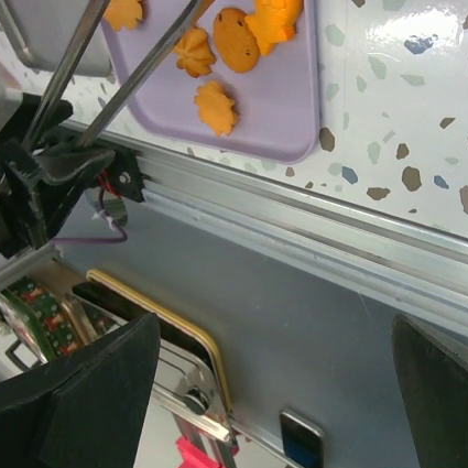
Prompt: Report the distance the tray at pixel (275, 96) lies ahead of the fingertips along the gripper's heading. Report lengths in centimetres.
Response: 23.1 cm.

